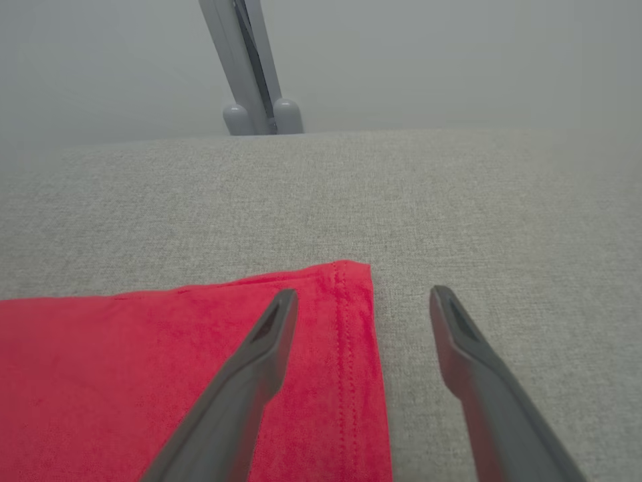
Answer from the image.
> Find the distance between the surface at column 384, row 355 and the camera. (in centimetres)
12.9 cm.
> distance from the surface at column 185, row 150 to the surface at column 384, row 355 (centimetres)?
20.5 cm.
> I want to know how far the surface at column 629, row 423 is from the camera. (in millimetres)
102 mm.
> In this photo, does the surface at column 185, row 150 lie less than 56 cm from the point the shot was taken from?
Yes.
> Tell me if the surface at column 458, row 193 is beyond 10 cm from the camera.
Yes.
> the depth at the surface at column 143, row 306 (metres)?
0.158 m.
